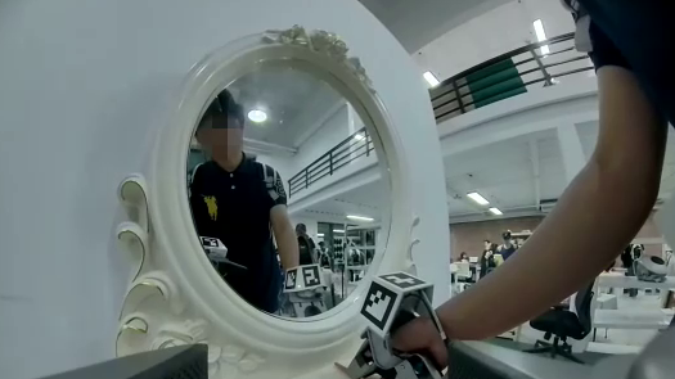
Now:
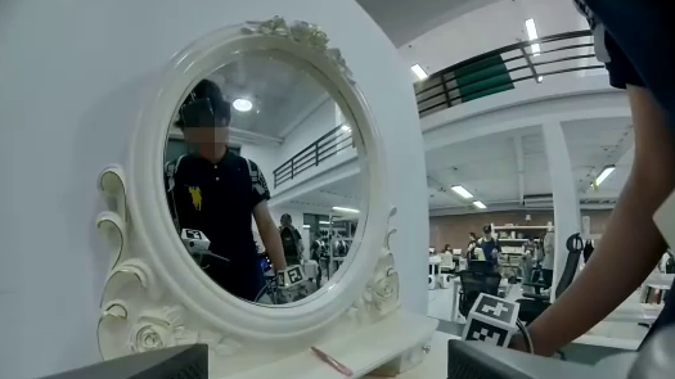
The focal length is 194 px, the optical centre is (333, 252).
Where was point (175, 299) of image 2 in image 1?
[198, 313]
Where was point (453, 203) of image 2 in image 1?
[469, 210]
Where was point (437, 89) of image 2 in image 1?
[450, 95]
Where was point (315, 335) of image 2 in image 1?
[338, 351]
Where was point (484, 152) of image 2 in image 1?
[499, 157]
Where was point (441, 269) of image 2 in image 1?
[458, 277]
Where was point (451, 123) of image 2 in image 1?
[466, 130]
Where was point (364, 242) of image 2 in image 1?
[387, 252]
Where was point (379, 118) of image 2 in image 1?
[399, 127]
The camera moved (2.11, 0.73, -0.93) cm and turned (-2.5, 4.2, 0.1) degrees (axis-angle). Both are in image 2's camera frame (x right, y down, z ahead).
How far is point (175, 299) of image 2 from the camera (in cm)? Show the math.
Same point in image 1: (198, 313)
Lens distortion: too large to triangulate
Depth ≈ 23.1 cm
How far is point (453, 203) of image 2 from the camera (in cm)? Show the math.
Same point in image 1: (469, 210)
Lens distortion: too large to triangulate
Depth ≈ 456.2 cm
